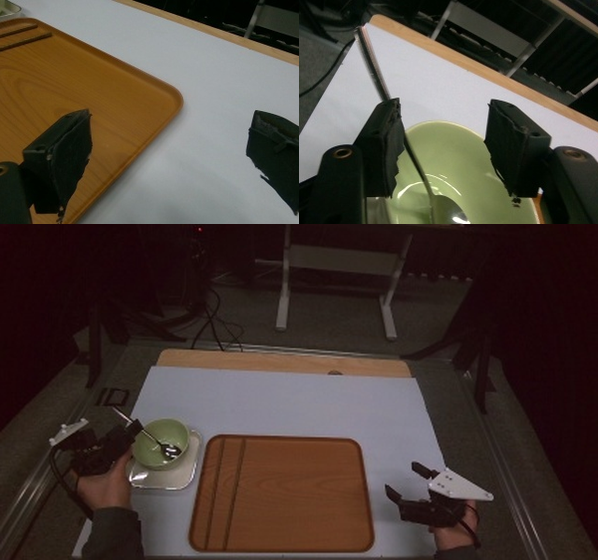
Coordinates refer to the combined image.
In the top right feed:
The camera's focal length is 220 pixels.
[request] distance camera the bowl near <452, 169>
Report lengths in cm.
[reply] The bowl near <452, 169> appears at a camera distance of 20.4 centimeters.
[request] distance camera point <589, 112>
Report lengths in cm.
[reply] Point <589, 112> appears at a camera distance of 149.4 centimeters.
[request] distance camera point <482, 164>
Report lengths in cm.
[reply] Point <482, 164> appears at a camera distance of 20.0 centimeters.
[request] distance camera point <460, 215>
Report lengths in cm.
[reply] Point <460, 215> appears at a camera distance of 17.2 centimeters.
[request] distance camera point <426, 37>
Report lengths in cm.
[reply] Point <426, 37> appears at a camera distance of 45.5 centimeters.
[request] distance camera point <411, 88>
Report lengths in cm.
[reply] Point <411, 88> appears at a camera distance of 29.4 centimeters.
